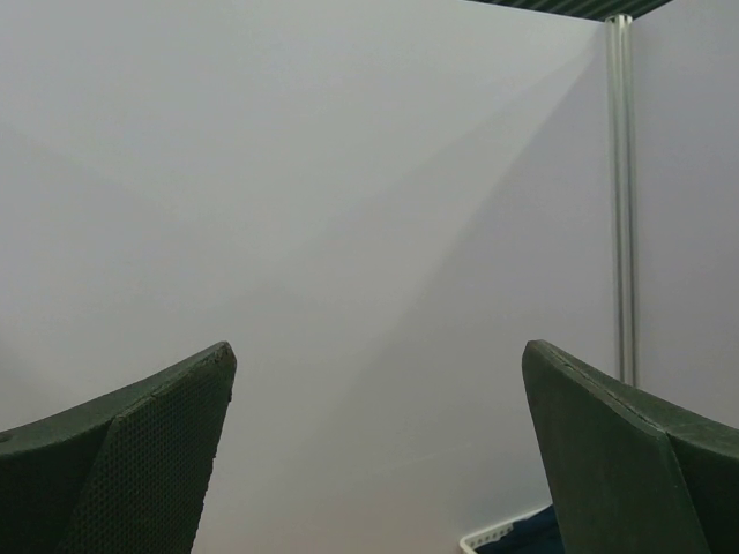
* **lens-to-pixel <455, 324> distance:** 770mm
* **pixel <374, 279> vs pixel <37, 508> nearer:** Pixel <37, 508>
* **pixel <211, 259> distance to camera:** 625mm
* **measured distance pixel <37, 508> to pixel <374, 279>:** 653mm
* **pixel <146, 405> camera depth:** 92mm
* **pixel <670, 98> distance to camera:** 806mm
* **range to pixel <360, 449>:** 716mm
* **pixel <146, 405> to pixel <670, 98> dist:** 949mm
